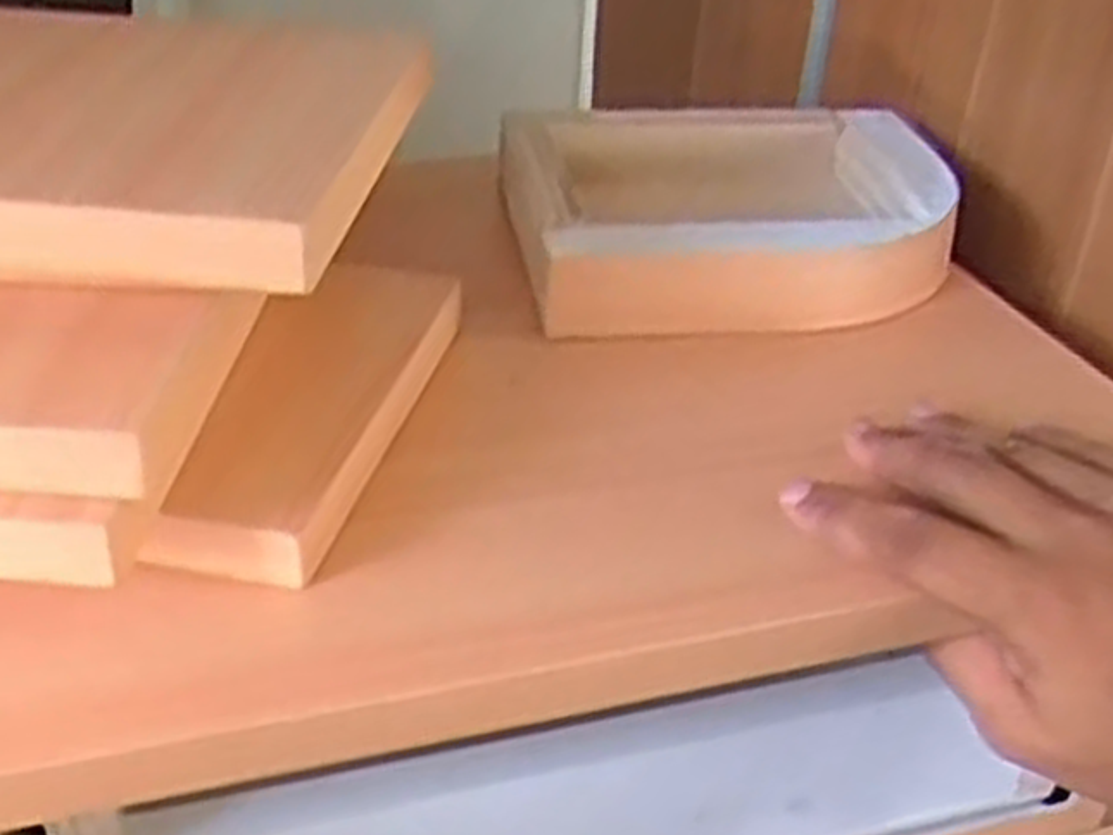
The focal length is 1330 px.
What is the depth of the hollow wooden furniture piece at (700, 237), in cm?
51.5
